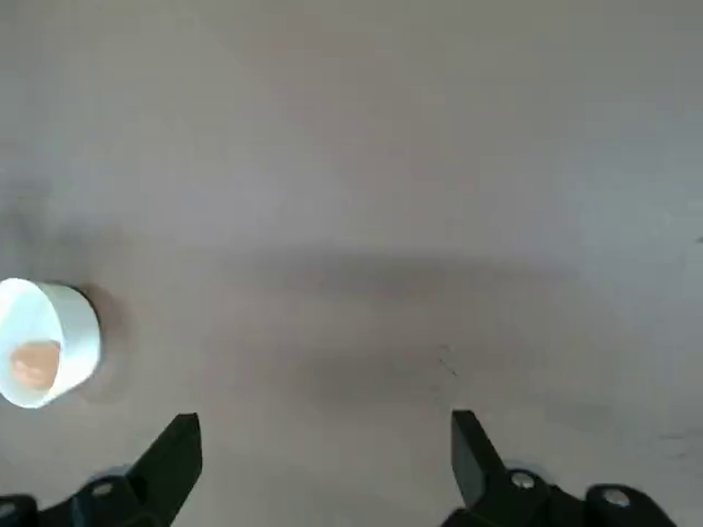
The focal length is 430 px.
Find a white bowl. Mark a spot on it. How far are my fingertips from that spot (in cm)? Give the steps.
Where the fingertips would meet: pixel (329, 414), depth ~ 15.6 cm
White bowl: pixel (37, 310), depth ~ 41.7 cm
Forward = object depth - fingertip depth = 41.7 - 15.6 = 26.1 cm
Right of the fingertips ~ -30.3 cm
Down from the fingertips ~ -1.0 cm
Distance = sqrt(forward**2 + right**2 + down**2) = sqrt(26.1**2 + (-30.3)**2 + (-1.0)**2) = 40.0 cm
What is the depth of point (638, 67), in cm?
23.9
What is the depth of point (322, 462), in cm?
32.3
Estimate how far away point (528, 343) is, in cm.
26.5
